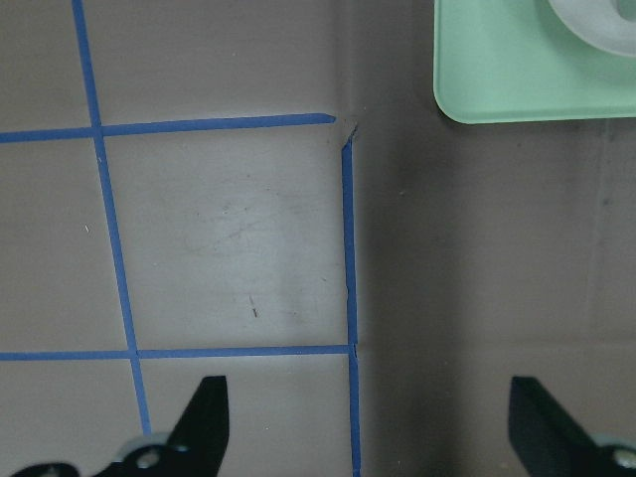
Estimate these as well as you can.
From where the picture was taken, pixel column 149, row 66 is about four hundred thirty millimetres away.
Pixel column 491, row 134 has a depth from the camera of four hundred thirty-three millimetres.
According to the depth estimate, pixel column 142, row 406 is five hundred thirty-one millimetres from the camera.
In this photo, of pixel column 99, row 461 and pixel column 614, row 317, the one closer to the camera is pixel column 614, row 317.
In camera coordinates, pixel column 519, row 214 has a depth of four hundred fifty-three millimetres.
